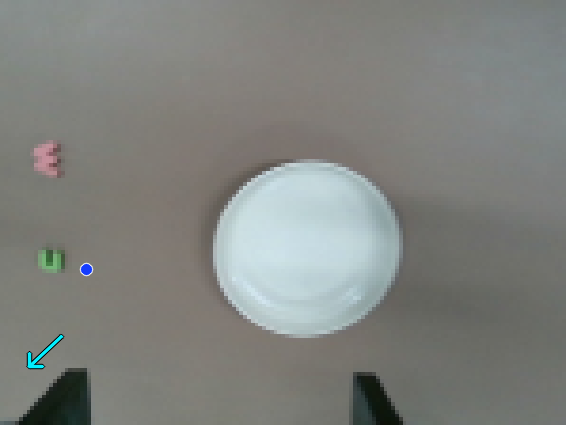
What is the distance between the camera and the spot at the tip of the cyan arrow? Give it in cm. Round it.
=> About 53 centimetres.
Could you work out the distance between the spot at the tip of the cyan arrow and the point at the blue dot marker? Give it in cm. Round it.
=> About 15 centimetres.
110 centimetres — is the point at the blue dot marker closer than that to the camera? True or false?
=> True.
